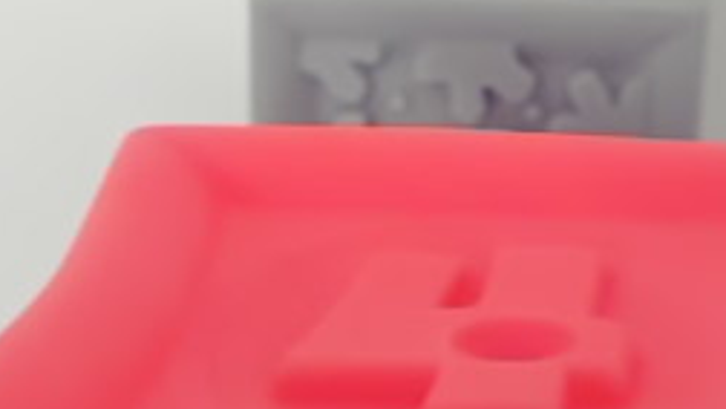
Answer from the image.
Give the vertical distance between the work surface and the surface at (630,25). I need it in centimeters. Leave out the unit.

5.2

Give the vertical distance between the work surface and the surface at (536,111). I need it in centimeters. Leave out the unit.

5.1

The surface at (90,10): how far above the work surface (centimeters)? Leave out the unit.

0.0

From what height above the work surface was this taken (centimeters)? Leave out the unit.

22.2

